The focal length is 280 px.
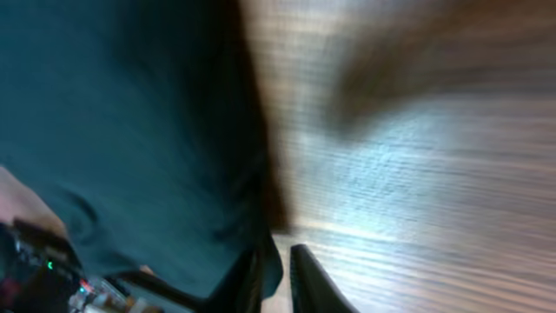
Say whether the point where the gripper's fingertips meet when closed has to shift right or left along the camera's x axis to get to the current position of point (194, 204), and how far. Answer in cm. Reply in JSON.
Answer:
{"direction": "left", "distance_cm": 3.4}

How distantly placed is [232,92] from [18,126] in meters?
0.12

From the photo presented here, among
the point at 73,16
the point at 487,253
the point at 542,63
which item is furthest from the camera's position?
the point at 487,253

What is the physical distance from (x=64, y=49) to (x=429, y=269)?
0.584 ft

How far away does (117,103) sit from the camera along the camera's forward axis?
0.344 ft

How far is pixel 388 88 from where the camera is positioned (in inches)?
3.32

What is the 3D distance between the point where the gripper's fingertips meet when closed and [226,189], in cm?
3.6

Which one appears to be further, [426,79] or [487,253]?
[487,253]

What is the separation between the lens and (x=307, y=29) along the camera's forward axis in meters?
0.08

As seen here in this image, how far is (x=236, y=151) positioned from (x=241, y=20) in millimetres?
48

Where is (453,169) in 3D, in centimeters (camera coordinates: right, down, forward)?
(6.0, 0.5, 9.4)

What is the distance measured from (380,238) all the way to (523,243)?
0.169ft

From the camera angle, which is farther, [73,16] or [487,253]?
[487,253]

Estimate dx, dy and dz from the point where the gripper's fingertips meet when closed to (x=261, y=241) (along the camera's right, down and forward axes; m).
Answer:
(-0.007, 0.005, 0.036)

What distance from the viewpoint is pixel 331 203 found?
129mm

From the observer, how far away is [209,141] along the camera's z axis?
0.10 m

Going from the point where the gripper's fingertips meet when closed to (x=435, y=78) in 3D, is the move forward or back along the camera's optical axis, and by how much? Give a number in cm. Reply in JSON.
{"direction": "back", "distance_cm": 1.7}

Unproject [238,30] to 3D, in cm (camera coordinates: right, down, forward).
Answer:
(-1.2, -4.0, 9.1)

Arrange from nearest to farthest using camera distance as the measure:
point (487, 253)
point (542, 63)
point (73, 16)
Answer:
point (542, 63), point (73, 16), point (487, 253)

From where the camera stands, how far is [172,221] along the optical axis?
0.434 ft

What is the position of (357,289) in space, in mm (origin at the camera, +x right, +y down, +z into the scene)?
(51, 83, 174)

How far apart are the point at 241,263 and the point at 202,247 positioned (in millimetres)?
65

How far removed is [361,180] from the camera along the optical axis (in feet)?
0.37

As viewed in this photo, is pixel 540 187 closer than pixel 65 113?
Yes

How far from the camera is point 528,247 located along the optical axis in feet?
0.34

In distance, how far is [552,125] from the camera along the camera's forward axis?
7.4cm

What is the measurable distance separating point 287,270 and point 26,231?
46.3 cm
